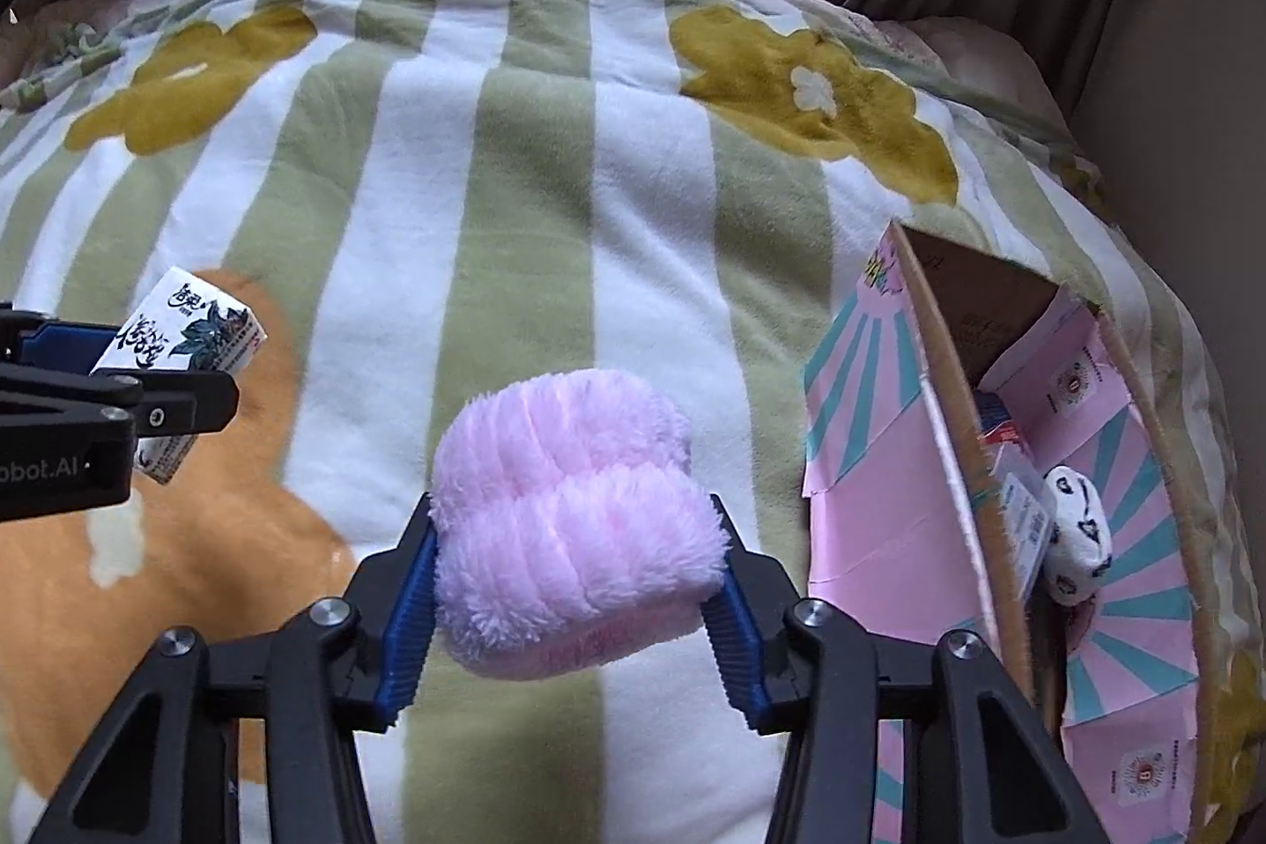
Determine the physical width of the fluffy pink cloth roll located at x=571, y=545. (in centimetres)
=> 5.0 centimetres
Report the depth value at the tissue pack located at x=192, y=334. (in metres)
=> 0.140 metres
